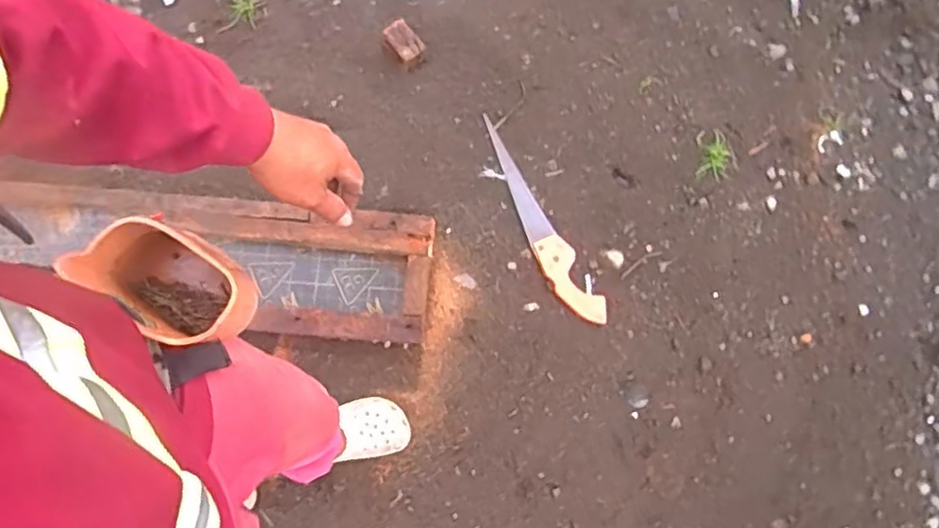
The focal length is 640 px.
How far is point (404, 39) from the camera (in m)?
1.33
